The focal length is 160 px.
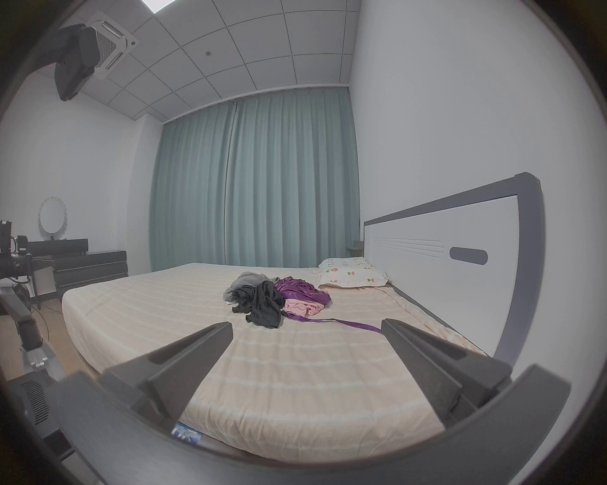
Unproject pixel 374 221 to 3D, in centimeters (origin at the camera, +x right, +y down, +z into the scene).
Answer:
(57.9, -16.9, 125.5)

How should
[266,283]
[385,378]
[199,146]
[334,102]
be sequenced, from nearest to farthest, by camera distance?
[385,378] < [266,283] < [334,102] < [199,146]

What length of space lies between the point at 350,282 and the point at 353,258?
1.814 ft

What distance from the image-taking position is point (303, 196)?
1.907 m

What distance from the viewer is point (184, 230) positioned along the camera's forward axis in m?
2.088

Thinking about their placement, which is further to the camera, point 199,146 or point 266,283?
point 199,146

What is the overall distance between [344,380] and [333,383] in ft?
0.086

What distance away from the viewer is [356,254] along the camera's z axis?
165.1 cm

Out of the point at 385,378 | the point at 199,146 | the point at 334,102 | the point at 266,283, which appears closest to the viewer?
the point at 385,378

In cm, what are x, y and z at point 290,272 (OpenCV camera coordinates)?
(-10.9, 26.0, 140.7)

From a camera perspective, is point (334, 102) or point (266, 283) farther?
point (334, 102)

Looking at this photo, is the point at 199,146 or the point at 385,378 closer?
the point at 385,378

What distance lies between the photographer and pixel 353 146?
5.973ft

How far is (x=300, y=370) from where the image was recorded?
1.090ft

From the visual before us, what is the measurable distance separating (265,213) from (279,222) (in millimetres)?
210

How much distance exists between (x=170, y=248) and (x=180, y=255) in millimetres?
253

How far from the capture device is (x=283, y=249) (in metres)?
1.954

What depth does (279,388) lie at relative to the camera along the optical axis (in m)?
0.274

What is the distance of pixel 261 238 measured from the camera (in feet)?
6.474

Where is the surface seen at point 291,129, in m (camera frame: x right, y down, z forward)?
(-0.156, -1.476, 1.882)

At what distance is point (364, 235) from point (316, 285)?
80.3cm

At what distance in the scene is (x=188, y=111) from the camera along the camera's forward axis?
6.448ft

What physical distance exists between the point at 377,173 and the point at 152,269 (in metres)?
3.551
